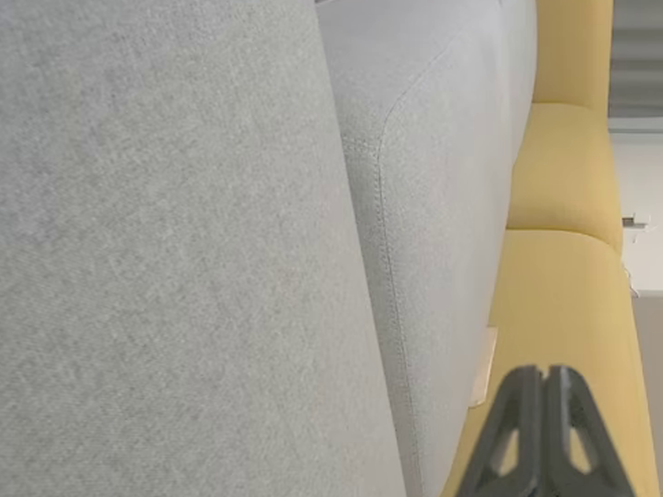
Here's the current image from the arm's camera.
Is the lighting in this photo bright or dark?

Bright and fairly even

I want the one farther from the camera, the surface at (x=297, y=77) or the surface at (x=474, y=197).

My answer is the surface at (x=474, y=197).

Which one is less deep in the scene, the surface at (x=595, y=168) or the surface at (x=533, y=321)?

The surface at (x=533, y=321), it seems.

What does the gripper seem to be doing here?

Reaching toward something on the sofa

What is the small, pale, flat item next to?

The grey cushion

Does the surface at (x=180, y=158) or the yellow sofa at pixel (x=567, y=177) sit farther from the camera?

It's the yellow sofa at pixel (x=567, y=177).

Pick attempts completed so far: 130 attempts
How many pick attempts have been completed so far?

130 attempts

